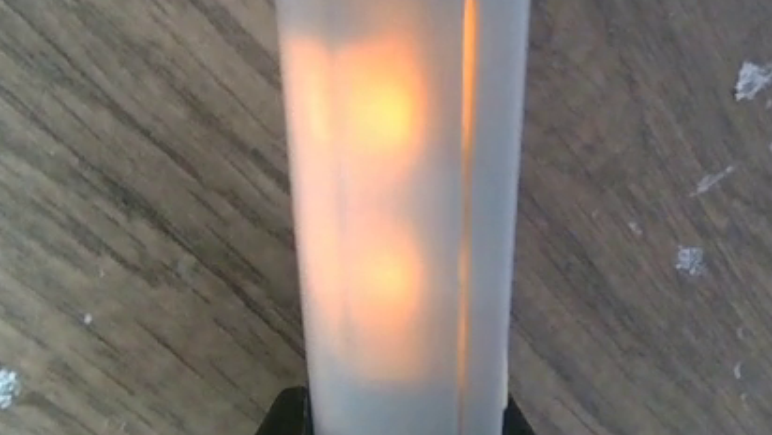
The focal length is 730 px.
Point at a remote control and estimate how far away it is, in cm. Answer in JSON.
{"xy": [400, 190], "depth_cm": 5.8}
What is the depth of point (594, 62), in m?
0.147
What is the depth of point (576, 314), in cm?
15.1
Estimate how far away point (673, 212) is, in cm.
16.0
